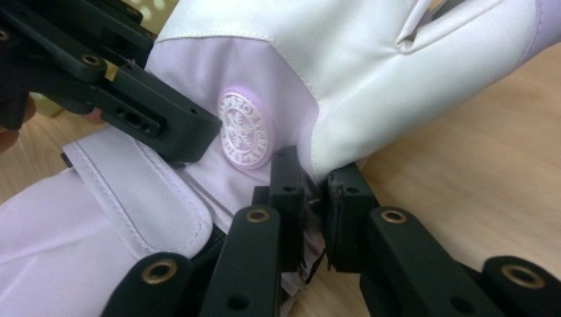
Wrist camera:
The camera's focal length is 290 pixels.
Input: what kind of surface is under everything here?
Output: It's a light brown surface that looks like wood.
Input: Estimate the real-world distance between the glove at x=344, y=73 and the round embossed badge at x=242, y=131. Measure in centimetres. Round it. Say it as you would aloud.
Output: Four centimetres.
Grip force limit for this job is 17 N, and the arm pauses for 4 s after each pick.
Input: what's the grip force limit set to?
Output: The grip force limit is 17 N.
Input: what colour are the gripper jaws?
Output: They're black.
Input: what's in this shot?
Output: Black gripper jaws are closed around part of a white and lavender glove with a round raised badge, with another black mechanical part at the left.
